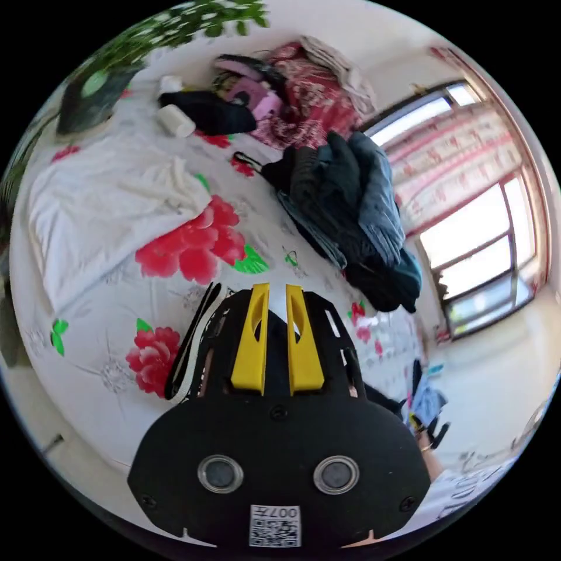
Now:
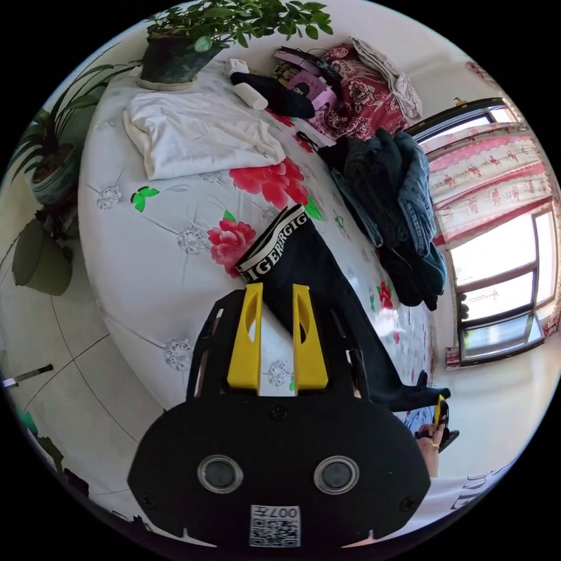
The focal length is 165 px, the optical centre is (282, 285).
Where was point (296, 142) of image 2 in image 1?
[232, 167]
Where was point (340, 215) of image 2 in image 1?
[293, 248]
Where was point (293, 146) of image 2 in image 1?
[226, 176]
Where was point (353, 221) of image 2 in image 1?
[309, 248]
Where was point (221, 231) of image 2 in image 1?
[139, 350]
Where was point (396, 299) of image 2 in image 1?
[372, 311]
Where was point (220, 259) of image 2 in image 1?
[148, 387]
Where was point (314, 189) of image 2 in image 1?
[254, 229]
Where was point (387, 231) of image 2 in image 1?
[350, 249]
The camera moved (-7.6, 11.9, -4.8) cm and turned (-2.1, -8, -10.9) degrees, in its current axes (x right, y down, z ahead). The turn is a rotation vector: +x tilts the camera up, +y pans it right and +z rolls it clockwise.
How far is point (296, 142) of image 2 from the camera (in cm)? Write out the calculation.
Match in image 1: (232, 167)
Lens distortion: too large to triangulate
Estimated depth ≈ 43.4 cm
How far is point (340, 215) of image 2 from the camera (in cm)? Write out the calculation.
Match in image 1: (293, 248)
Lens distortion: too large to triangulate
Estimated depth ≈ 47.3 cm
